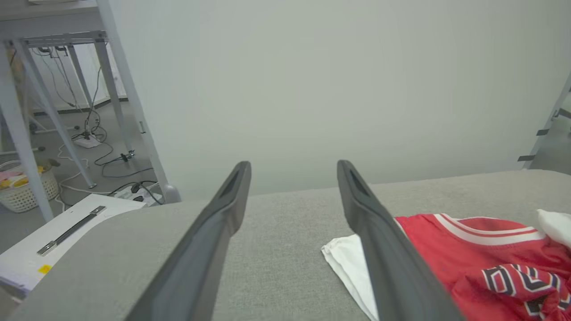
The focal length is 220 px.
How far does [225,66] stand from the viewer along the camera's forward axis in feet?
1.686

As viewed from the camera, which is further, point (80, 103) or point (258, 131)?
point (80, 103)

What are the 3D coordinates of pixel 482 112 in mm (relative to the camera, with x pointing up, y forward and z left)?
(115, 588, -553)

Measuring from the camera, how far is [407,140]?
62.0cm

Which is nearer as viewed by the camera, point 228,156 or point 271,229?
point 271,229

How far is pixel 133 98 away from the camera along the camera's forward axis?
0.544 metres

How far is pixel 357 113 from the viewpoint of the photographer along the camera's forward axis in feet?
1.894

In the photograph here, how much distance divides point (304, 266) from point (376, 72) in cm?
46.9

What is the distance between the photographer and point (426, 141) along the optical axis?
0.626 metres

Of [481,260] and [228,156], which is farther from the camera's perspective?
[228,156]

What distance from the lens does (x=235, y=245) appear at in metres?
0.319

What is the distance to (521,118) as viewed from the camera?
0.602 m

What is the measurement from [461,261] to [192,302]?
34.5 cm

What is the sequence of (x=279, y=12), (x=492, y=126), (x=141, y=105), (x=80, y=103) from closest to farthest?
1. (x=279, y=12)
2. (x=141, y=105)
3. (x=492, y=126)
4. (x=80, y=103)

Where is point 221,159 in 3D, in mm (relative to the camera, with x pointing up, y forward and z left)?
(-19, 637, 183)

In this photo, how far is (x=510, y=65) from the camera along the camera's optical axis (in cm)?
52.5

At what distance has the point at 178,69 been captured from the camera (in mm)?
515

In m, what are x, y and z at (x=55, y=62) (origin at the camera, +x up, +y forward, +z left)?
(0.844, 1.897, 2.125)

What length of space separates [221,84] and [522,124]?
2.848ft

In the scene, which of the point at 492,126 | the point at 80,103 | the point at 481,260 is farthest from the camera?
the point at 80,103

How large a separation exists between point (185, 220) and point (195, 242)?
36.0 centimetres

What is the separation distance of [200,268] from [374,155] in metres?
0.648

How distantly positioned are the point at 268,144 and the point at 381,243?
1.831ft
